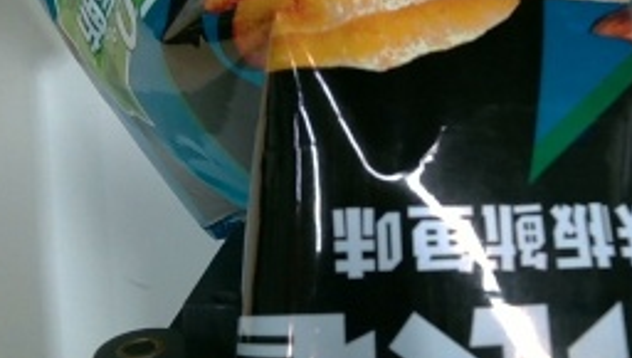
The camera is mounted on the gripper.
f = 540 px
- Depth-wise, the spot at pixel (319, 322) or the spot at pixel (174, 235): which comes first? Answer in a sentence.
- The spot at pixel (319, 322) and the spot at pixel (174, 235) differ in depth, and the closer of them is the spot at pixel (319, 322).
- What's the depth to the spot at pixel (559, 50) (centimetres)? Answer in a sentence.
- The spot at pixel (559, 50) lies at roughly 6.4 centimeters from the camera.
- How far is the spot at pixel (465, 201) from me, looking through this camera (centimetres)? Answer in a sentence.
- The scene depth at the spot at pixel (465, 201) is 6.1 centimeters.
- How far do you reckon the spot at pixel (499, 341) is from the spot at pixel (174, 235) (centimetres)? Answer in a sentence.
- Measured in 3D, the distance from the spot at pixel (499, 341) to the spot at pixel (174, 235) is 14.5 centimeters.
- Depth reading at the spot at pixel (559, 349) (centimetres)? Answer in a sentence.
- In camera coordinates, the spot at pixel (559, 349) has a depth of 5.8 centimeters.
